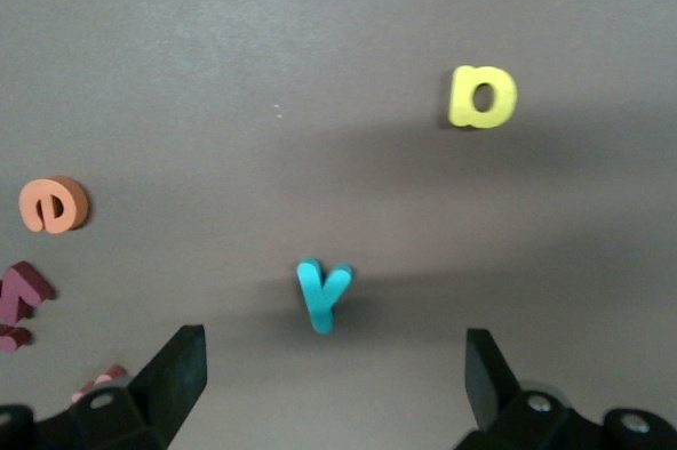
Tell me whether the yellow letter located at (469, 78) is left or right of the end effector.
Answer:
right
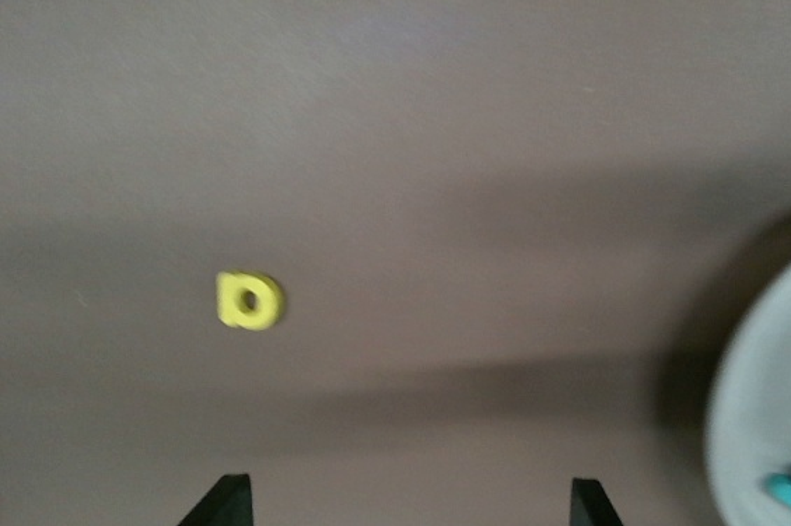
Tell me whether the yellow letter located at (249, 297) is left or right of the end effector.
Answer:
left
